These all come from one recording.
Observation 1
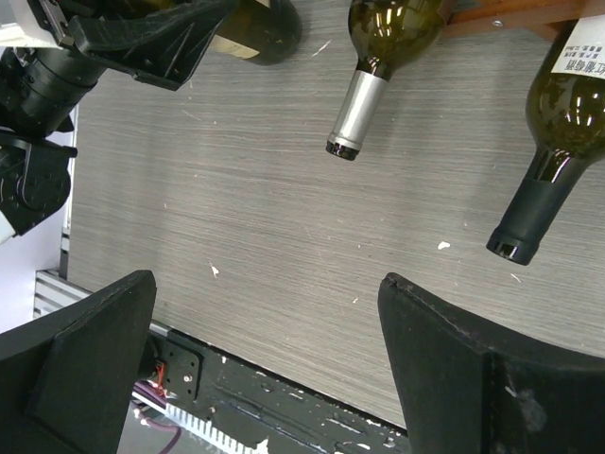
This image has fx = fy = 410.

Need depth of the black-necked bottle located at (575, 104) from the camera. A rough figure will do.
roughly 26 cm
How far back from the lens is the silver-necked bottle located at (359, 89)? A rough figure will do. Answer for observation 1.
roughly 33 cm
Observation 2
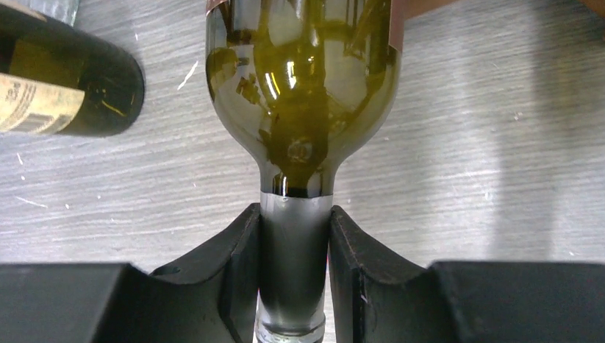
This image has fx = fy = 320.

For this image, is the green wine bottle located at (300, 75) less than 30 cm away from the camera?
yep
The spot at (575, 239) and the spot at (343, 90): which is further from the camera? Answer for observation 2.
the spot at (575, 239)
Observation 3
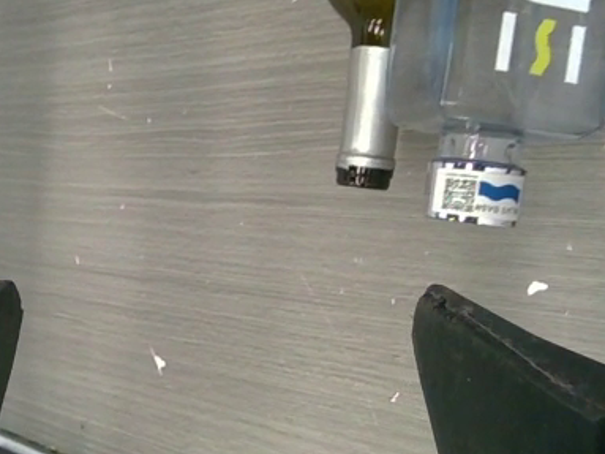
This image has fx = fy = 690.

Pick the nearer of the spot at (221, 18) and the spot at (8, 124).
the spot at (221, 18)
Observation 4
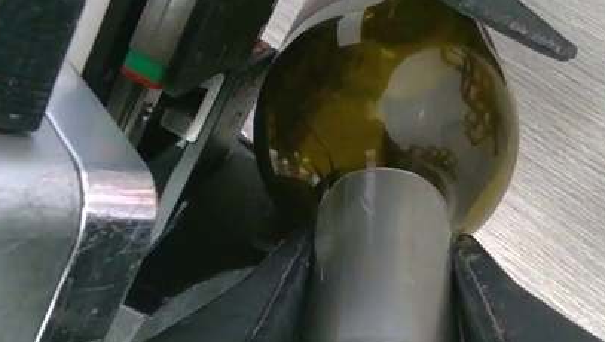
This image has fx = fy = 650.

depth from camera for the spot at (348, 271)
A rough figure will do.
roughly 12 cm
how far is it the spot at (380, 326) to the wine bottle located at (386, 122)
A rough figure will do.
roughly 6 cm
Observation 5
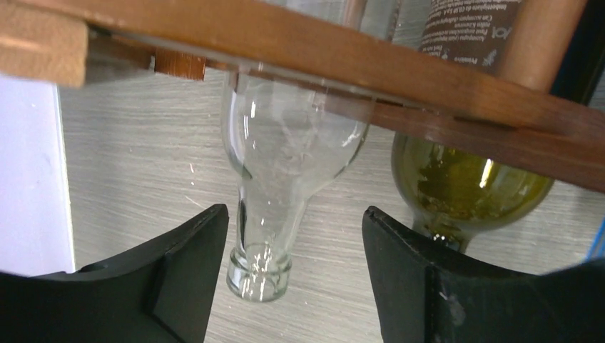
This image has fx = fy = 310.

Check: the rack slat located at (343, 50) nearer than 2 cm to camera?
nope
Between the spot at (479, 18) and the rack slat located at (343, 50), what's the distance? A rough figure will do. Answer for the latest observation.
roughly 10 cm
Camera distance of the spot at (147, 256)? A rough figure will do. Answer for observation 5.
roughly 8 cm
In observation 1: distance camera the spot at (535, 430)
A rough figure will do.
roughly 6 cm
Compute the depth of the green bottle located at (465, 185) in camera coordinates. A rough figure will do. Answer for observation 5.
roughly 14 cm
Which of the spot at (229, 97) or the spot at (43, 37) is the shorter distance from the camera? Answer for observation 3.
the spot at (229, 97)
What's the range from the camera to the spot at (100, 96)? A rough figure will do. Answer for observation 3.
roughly 56 cm
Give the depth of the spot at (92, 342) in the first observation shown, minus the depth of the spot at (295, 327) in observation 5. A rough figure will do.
-22 cm
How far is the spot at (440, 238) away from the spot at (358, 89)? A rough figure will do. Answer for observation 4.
roughly 4 cm
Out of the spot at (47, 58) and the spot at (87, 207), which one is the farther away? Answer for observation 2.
the spot at (87, 207)
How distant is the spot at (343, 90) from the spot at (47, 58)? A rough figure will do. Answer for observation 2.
roughly 17 cm
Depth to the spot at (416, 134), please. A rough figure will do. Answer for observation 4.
roughly 15 cm
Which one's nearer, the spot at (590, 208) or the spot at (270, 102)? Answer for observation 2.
the spot at (270, 102)
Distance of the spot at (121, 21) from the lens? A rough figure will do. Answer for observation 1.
roughly 26 cm
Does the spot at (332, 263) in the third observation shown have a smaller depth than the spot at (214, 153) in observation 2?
nope
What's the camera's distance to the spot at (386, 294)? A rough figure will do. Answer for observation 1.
roughly 14 cm
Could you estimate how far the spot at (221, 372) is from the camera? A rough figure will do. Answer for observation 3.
roughly 49 cm
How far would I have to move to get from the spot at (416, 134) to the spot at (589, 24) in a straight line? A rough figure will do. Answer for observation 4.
roughly 27 cm
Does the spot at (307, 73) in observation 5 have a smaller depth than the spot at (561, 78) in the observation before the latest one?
yep
